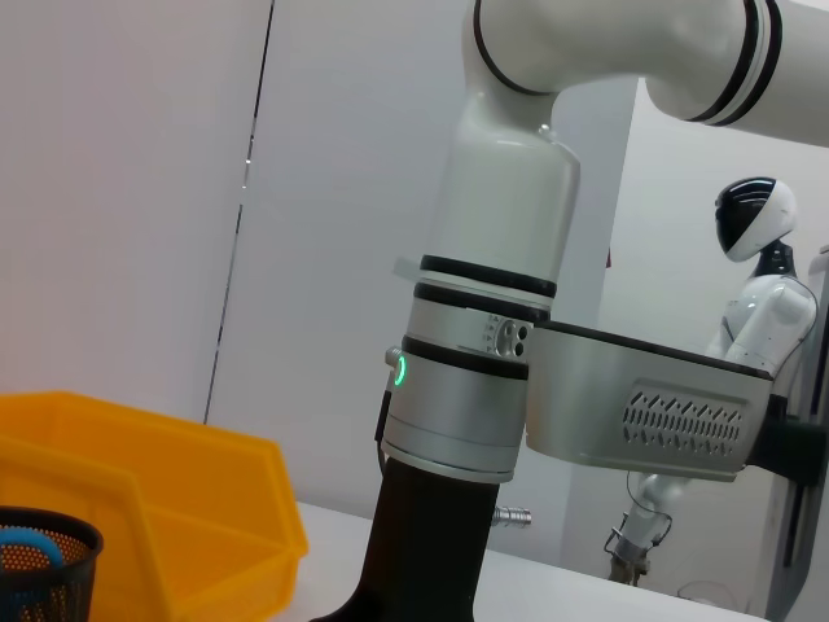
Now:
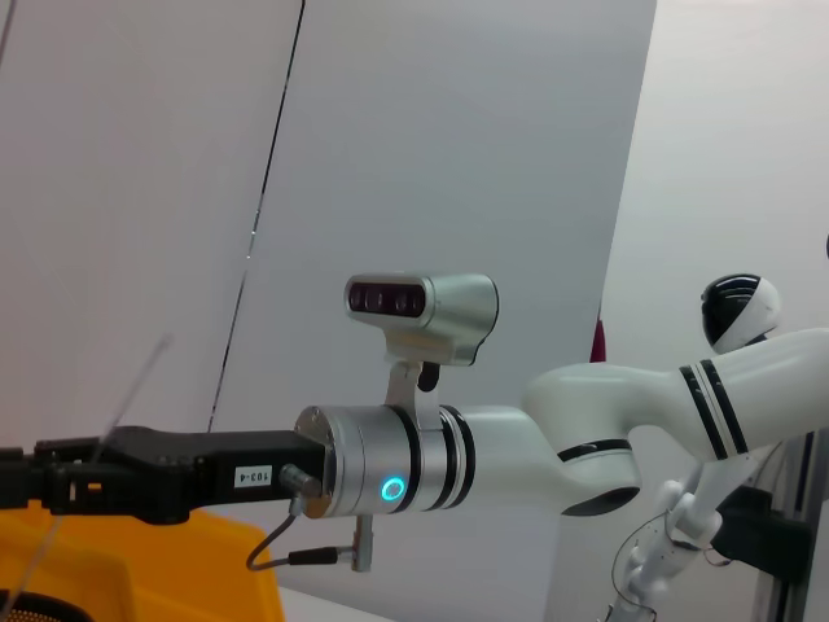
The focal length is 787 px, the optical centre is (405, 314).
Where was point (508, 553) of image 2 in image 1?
[526, 462]
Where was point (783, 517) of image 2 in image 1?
[798, 421]
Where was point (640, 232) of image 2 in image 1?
[651, 139]
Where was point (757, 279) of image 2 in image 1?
[772, 181]
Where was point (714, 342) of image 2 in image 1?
[728, 249]
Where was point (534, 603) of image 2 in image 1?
[554, 509]
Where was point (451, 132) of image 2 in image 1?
[454, 27]
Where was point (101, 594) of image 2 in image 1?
[110, 509]
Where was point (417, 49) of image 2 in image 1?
out of view
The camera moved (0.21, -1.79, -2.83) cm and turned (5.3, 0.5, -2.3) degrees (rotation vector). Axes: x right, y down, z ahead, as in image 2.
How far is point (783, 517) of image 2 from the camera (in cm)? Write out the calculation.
Match in image 1: (798, 421)
Lens distortion: small
Without the rotation = (798, 421) rotated by (-5.3, -0.5, 2.3) degrees = (790, 512)
Parallax in x = 790 - 783 = 7 px, too small to triangulate
Estimated depth ≈ 194.8 cm
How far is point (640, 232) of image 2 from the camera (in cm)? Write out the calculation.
Match in image 1: (651, 139)
Lens distortion: small
Without the rotation = (651, 139) rotated by (-5.3, -0.5, 2.3) degrees = (645, 224)
Parallax in y = 224 - 232 = -8 px, too small to triangulate
Estimated depth ≈ 237.0 cm
